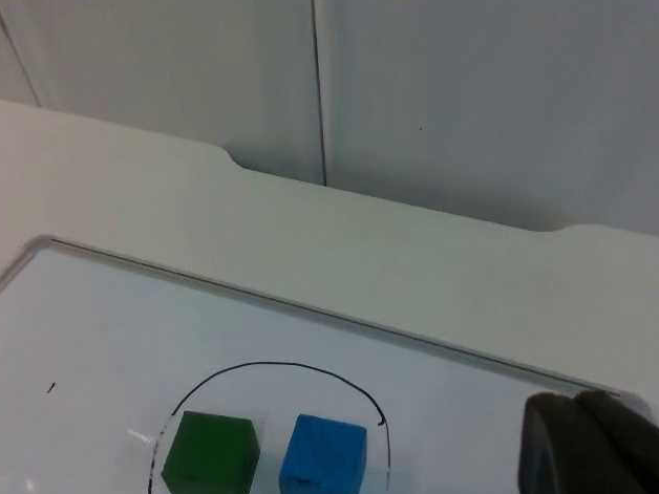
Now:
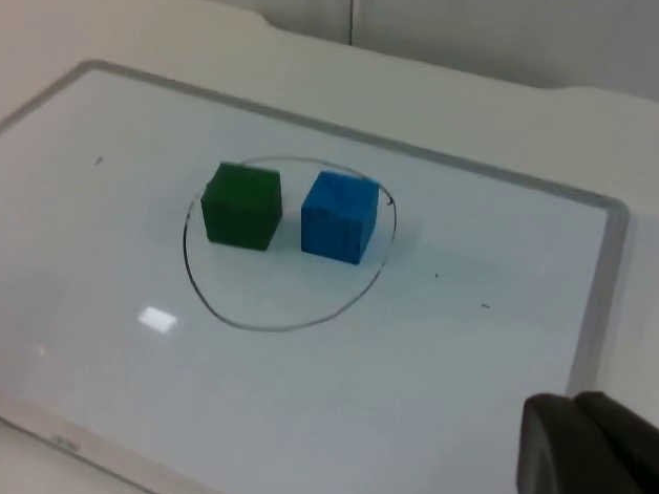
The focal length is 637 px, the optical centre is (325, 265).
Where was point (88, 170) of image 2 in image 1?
[39, 401]
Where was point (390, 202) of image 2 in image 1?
[382, 422]
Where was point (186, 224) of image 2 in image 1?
[150, 478]
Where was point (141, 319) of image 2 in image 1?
out of view
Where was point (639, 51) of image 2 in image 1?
[640, 190]
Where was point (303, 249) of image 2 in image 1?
out of view
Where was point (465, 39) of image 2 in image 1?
[446, 176]
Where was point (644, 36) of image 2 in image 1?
[645, 176]
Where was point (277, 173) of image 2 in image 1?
[249, 421]
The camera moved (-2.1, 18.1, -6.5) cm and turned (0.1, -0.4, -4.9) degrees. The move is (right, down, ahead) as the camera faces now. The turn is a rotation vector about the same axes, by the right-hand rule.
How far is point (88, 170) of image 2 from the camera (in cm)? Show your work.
Match in image 1: (39, 401)
Lens distortion: small
With the camera's turn undone = (39, 401) rotated by (-0.1, 0.4, 4.9) degrees = (34, 377)
Shift in y = 377 - 170 = 207 px
Pixels from centre = 377 - 265 = 112 px
Depth = (focal length * move down - pixels from centre * move ahead) / shift = (637 * 18.1 - 112 * (-6.5)) / 207 = (11529.7 - (-728)) / 207 = 12257.7 / 207 = 59.2 cm
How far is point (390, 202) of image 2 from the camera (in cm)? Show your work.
Match in image 1: (382, 422)
Lens distortion: small
With the camera's turn undone = (382, 422) rotated by (-0.1, 0.4, 4.9) degrees = (373, 428)
Shift in y = 428 - 202 = 226 px
Pixels from centre = 428 - 265 = 163 px
Depth = (focal length * move down - pixels from centre * move ahead) / shift = (637 * 18.1 - 163 * (-6.5)) / 226 = (11529.7 - (-1059.5)) / 226 = 12589.2 / 226 = 55.7 cm
